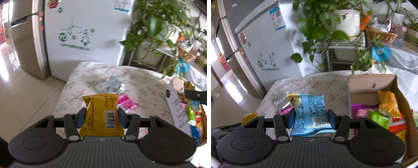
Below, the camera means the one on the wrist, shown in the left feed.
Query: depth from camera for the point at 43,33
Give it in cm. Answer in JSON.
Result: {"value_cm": 51.5}
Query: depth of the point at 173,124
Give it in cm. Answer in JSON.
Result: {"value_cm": 25.6}
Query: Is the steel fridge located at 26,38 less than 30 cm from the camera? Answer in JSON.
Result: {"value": false}
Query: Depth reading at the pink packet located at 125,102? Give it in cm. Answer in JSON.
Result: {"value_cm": 29.4}
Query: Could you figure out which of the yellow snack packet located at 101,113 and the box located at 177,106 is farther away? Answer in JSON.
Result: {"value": "box"}
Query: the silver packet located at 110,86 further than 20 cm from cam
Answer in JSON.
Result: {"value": true}
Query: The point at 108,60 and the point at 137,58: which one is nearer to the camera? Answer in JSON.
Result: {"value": "point at 108,60"}
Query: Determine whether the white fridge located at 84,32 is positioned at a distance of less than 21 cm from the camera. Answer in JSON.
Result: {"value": false}
